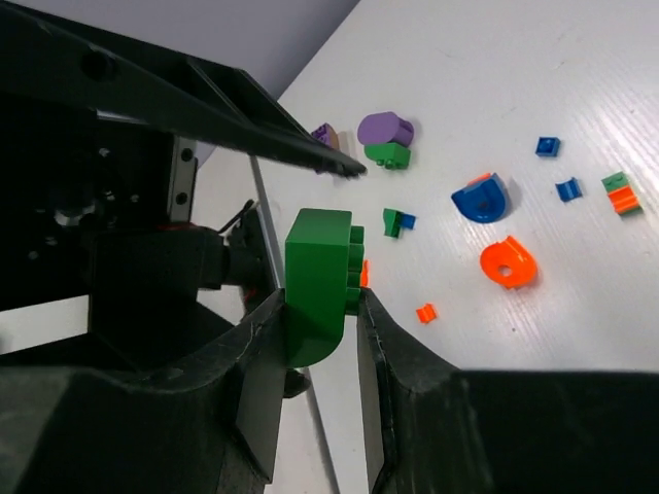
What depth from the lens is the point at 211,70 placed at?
154 mm

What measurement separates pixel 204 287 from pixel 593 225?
0.481 m

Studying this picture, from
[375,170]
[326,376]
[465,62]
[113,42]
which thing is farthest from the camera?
[375,170]

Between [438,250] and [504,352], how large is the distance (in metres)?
0.122

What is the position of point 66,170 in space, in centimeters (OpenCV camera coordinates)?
(-9.6, -2.6, 14.1)

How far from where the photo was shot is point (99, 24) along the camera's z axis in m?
0.546

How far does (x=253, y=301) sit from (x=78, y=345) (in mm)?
494

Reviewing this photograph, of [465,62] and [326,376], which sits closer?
[326,376]

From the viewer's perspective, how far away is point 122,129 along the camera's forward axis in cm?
15.5

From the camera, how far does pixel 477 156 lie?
416 millimetres

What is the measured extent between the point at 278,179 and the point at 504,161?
372mm

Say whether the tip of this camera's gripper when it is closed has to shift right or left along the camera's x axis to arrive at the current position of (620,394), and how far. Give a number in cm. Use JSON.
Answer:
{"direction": "right", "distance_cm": 2.9}

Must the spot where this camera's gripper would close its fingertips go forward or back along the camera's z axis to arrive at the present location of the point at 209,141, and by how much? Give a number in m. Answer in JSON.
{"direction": "back", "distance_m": 0.026}

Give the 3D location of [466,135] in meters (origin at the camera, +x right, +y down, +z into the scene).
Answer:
(0.137, -0.116, 0.428)

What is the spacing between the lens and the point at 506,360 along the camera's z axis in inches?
14.56

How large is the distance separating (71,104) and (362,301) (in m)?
0.101

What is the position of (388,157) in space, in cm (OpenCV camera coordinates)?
(5.8, -9.9, 46.2)

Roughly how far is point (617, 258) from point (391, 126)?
0.859 feet

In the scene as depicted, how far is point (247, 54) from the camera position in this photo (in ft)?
2.134

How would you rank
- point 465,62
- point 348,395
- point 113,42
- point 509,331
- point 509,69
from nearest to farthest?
point 348,395
point 113,42
point 509,331
point 509,69
point 465,62

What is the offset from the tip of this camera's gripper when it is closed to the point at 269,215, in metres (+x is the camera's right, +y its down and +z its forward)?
(-0.107, -0.066, 0.515)

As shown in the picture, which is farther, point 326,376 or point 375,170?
point 375,170

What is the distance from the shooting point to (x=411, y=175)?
0.473 m

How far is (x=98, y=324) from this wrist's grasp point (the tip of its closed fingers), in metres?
0.099

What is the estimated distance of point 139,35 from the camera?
0.578m

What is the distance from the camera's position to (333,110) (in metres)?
0.586

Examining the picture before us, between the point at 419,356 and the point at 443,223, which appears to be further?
the point at 443,223
